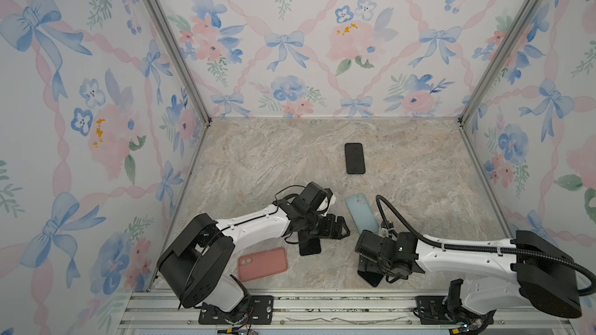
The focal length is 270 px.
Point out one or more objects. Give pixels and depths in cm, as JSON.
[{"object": "pink phone case", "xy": [272, 261], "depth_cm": 85.4}]
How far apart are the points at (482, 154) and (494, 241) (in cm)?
76.7
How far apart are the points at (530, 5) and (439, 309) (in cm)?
96.3
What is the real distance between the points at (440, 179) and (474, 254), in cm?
57.7
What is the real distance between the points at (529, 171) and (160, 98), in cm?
127.1
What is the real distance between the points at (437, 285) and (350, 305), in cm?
26.9
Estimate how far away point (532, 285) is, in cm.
41.1
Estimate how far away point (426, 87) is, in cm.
114.4
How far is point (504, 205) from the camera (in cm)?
101.4
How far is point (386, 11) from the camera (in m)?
0.90
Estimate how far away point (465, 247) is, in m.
0.51
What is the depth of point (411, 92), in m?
1.16
